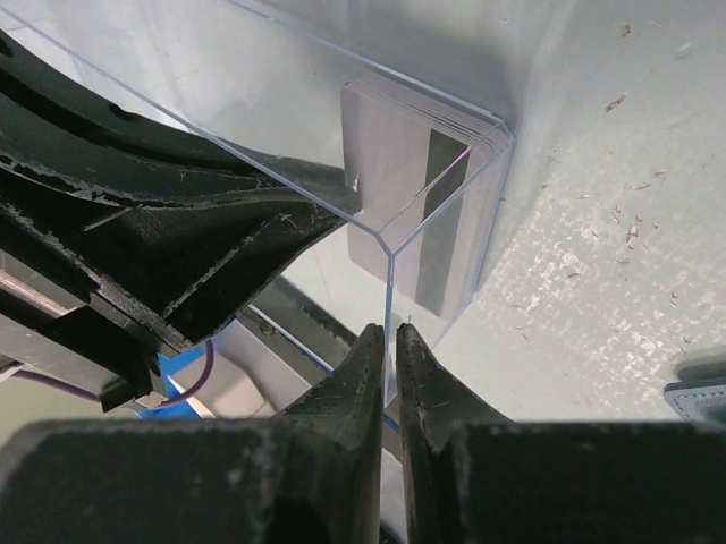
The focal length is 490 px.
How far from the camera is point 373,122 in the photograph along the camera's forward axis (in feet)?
0.518

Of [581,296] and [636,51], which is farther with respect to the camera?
[581,296]

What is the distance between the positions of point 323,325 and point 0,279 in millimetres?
244

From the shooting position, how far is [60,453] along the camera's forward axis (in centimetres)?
3.4

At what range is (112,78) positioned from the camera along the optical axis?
32.0cm

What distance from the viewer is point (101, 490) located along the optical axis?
3.2cm

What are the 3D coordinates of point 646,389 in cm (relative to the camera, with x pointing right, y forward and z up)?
(10.4, 17.2, -4.3)

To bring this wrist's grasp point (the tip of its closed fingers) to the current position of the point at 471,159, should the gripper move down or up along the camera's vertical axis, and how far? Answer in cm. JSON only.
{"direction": "up", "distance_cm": 5.0}

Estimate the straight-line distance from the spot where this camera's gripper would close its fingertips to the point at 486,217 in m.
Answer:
0.053

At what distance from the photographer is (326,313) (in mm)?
331

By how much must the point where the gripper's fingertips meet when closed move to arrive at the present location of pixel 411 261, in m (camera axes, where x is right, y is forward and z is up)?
(0.010, 0.038, 0.022)

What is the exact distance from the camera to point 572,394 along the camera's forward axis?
203mm

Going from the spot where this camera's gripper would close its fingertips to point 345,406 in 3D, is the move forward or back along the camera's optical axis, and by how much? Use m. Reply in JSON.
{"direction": "back", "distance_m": 0.065}

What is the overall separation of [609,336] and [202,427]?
0.166m

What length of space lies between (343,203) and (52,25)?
281 mm

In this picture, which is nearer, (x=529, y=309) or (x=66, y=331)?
(x=66, y=331)

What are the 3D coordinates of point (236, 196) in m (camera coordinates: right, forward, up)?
(-0.037, 0.146, 0.022)

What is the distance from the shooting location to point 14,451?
1.40 inches

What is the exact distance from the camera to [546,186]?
0.147m

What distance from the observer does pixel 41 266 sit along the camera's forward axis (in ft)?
0.377

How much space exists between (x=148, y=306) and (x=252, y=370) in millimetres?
431

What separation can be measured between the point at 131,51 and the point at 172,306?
0.642 ft

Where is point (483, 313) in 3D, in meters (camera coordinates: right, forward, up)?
(0.053, 0.210, -0.018)

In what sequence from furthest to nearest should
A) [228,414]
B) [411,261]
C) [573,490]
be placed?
1. [228,414]
2. [411,261]
3. [573,490]

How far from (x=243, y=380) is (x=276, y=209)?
459mm

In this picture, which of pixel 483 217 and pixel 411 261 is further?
pixel 411 261

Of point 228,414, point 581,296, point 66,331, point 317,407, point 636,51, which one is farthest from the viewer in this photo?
point 228,414
